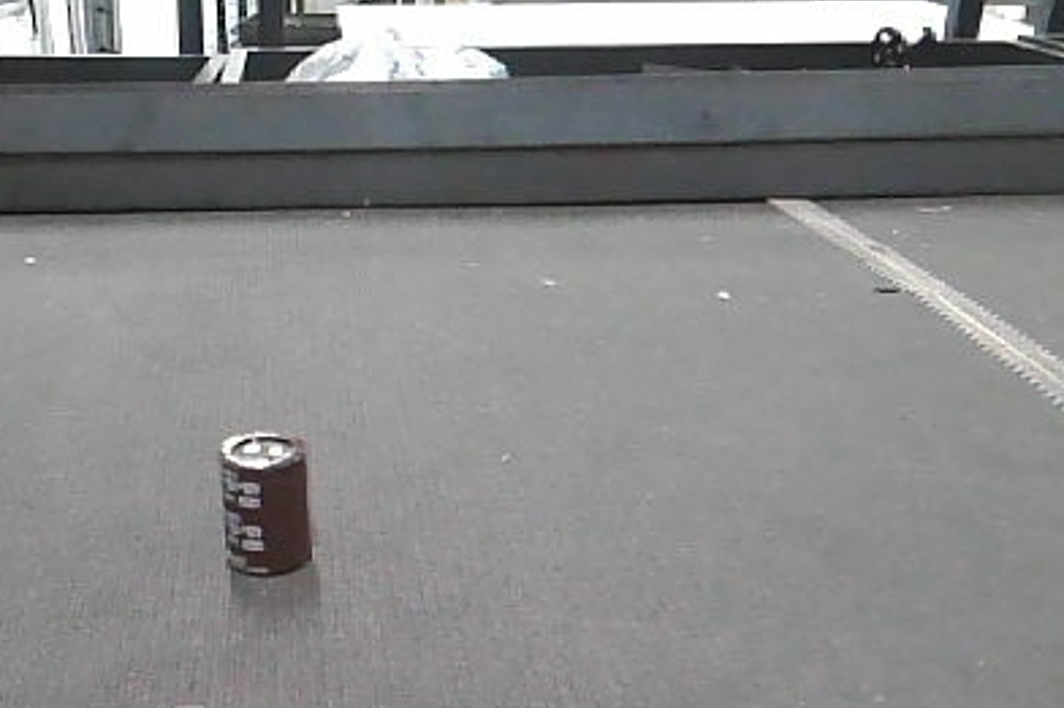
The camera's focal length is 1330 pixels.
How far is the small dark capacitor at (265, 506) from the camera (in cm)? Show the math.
Physical size ≈ 4.9 cm
Opposite edges: (261, 432), (270, 575)
Size in pixels = sqrt((270 - 261)^2 + (575 - 432)^2) = 143 px
Distance = focal length * physical size / size in pixels = 1330 * 4.9 / 143 = 45.6 cm
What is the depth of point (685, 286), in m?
0.733
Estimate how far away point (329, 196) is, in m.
0.894
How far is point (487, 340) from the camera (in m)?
0.664
